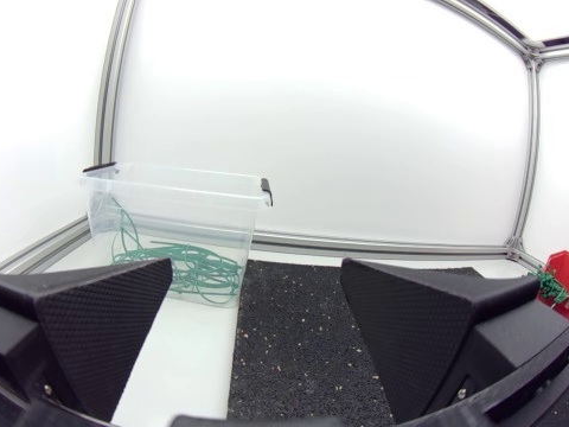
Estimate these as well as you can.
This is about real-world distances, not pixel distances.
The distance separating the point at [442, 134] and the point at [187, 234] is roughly 68.6 centimetres.
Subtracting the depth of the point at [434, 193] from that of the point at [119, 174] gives -24.6 centimetres.
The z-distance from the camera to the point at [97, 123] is 49.0 centimetres.
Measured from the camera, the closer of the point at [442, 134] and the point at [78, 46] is the point at [78, 46].
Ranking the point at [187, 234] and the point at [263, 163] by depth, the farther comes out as the point at [263, 163].
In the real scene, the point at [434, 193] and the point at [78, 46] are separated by 94.0 centimetres, point to point.
